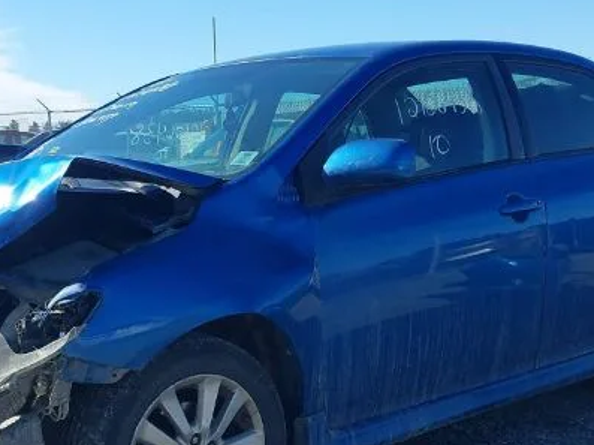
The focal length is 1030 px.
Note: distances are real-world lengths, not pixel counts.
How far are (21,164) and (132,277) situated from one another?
0.70m

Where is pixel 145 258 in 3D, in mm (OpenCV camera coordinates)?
(-482, 114, 3273)

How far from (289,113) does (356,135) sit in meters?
0.27

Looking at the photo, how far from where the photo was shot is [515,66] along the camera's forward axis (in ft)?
15.9

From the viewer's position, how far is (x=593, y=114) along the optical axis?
520 centimetres

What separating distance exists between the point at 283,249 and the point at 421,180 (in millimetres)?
795

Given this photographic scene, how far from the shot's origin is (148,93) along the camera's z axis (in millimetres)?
4818

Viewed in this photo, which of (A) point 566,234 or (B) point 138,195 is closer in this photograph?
(B) point 138,195

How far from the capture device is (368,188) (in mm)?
3896

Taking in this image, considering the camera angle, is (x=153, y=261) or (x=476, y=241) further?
(x=476, y=241)

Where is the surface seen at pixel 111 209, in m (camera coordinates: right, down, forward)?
(-0.62, -0.05, 3.45)

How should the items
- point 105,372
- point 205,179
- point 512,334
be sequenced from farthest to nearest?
point 512,334, point 205,179, point 105,372

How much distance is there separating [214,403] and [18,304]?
722mm

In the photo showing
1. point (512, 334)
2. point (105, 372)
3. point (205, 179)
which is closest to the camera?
point (105, 372)

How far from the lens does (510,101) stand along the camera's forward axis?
4717 millimetres

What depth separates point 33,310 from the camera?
3189mm

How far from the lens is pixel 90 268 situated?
10.6 ft

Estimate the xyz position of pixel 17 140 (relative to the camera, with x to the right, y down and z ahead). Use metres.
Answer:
(-5.80, -1.72, 21.18)

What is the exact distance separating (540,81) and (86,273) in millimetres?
2642

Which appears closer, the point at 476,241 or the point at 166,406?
the point at 166,406

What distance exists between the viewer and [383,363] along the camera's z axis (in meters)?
3.84

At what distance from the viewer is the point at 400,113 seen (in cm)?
425

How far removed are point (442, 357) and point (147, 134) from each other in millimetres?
1533
